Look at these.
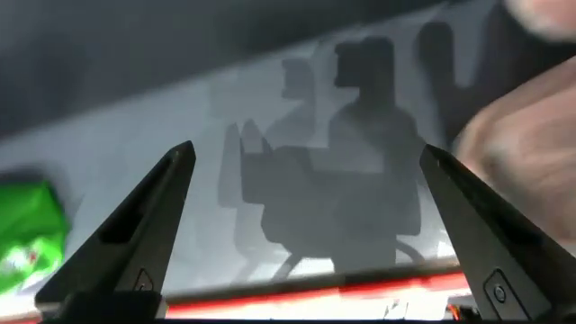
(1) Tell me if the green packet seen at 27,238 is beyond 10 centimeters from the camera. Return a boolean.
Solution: true
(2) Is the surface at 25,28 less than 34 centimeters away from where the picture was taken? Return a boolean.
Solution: true
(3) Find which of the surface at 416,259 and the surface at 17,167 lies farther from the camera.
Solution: the surface at 17,167
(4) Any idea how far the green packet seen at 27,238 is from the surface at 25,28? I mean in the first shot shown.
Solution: 16.1 centimeters
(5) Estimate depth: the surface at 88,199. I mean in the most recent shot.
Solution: 19.9 centimeters
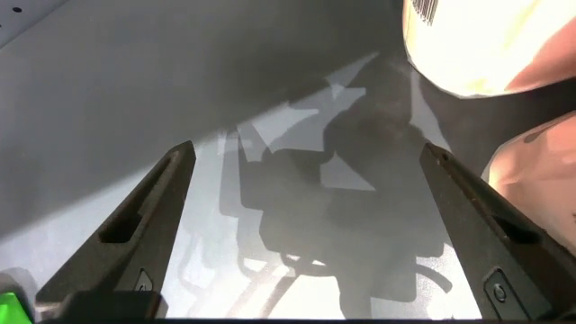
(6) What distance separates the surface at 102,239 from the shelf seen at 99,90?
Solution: 16.9 centimeters
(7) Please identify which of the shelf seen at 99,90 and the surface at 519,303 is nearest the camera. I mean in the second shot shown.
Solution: the surface at 519,303
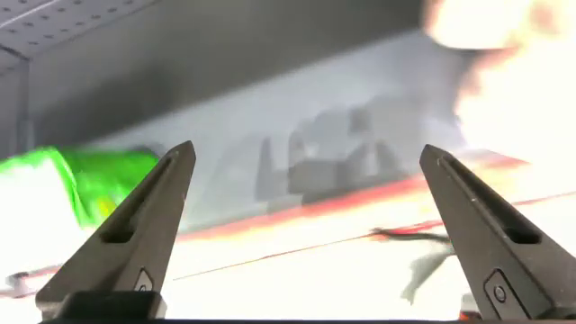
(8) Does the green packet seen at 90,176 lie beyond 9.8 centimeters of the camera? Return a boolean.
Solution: true
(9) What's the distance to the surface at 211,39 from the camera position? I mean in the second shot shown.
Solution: 18.5 centimeters
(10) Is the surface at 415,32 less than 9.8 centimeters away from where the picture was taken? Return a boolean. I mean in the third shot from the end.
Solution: false
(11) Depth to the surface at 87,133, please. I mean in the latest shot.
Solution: 34.1 centimeters
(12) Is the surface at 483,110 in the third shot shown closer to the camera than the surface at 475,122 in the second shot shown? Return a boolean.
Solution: false
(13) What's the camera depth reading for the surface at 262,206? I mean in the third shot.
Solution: 27.3 centimeters
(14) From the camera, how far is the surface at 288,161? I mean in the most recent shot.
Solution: 28.1 centimeters
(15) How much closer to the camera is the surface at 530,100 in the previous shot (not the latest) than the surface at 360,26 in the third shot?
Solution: 16.7 centimeters
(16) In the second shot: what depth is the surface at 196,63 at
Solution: 18.6 centimeters
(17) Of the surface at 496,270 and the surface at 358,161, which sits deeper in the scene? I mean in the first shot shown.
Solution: the surface at 358,161
